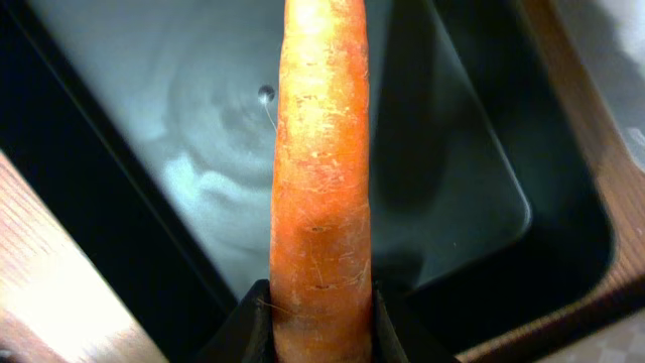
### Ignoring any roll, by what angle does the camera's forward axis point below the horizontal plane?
76 deg

